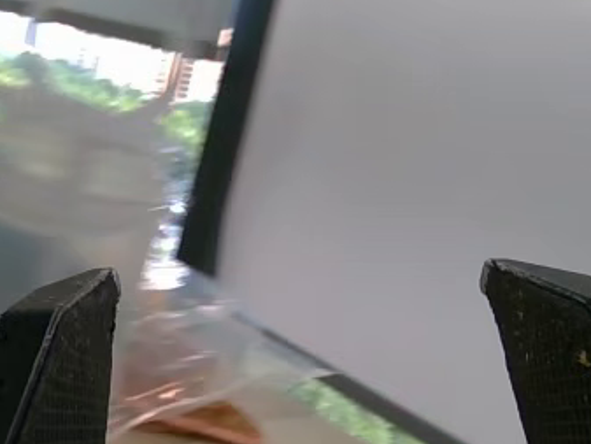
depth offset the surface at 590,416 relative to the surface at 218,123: -80.4 centimeters
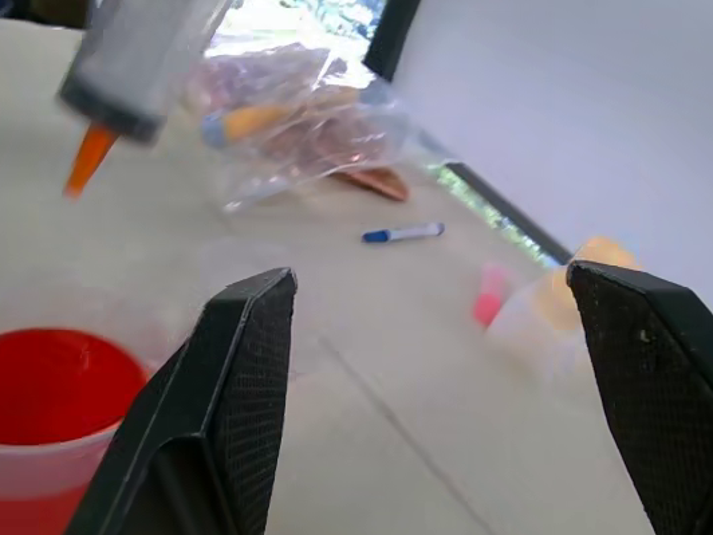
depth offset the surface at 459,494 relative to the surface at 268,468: 25.1 centimeters
